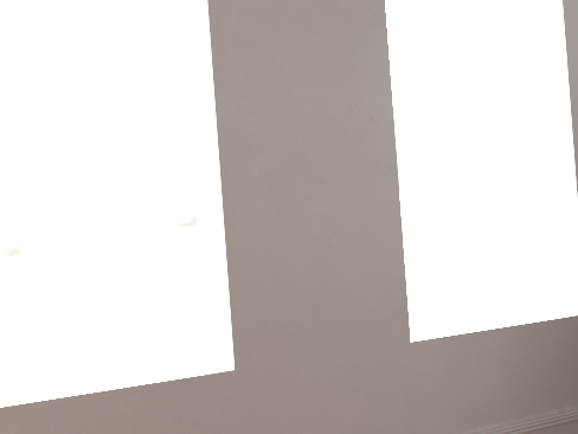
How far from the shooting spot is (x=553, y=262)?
765cm

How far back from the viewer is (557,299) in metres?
7.64

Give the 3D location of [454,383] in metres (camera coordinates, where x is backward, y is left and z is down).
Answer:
(-6.70, -1.06, 1.06)

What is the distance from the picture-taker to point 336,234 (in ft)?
20.5

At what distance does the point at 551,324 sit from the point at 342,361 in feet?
5.91

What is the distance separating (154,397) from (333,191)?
5.37 feet

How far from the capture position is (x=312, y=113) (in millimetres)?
6184

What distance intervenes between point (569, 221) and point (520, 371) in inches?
47.4

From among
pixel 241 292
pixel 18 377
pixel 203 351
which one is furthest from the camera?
pixel 203 351

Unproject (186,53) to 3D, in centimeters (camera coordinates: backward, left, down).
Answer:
(-606, 59, -94)

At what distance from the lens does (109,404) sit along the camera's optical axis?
538 cm

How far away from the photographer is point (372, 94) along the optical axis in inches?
254

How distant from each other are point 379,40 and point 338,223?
1184mm

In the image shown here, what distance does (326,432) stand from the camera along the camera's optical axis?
6123 mm

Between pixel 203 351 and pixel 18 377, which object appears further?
pixel 203 351

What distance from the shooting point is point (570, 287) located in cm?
754

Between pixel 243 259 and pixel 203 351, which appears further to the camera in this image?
pixel 203 351

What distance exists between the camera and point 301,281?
6.08m

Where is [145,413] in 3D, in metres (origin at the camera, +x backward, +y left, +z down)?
(-5.48, 0.75, 1.02)

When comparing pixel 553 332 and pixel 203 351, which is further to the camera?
pixel 203 351

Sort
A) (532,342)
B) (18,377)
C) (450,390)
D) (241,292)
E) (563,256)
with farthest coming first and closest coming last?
(18,377) > (563,256) > (532,342) > (450,390) > (241,292)

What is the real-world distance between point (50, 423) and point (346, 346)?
1.86 m

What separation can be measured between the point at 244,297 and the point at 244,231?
0.36 meters
